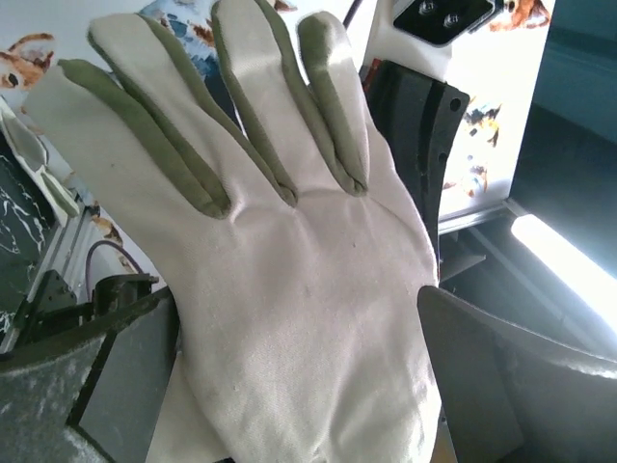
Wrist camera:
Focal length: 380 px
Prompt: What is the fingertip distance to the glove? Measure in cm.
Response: 1.7 cm.

